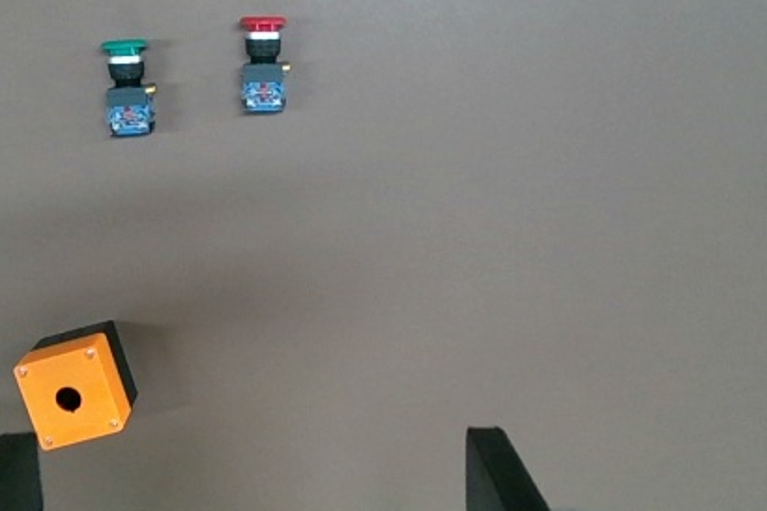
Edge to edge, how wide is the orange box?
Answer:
For the orange box, the width is 8.5 centimeters.
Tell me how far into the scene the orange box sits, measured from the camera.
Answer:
Along the camera's viewing axis, the orange box is 59.5 centimeters out.
